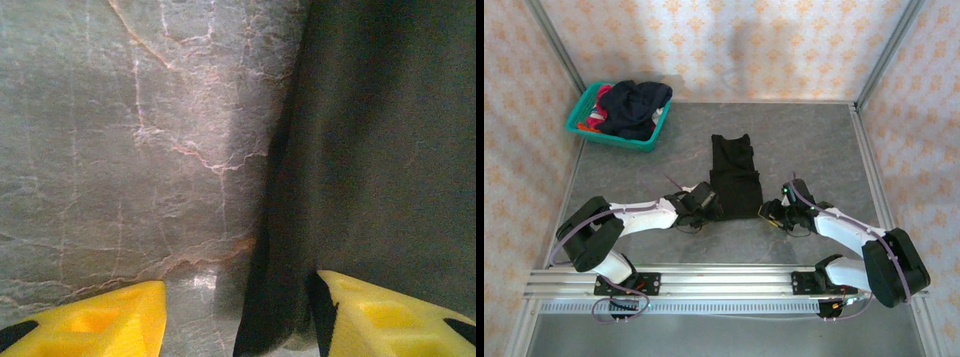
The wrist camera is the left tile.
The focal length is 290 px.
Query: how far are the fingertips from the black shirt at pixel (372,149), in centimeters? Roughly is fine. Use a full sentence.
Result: The straight-line distance between the gripper tips and the black shirt at pixel (372,149) is 7 centimeters.
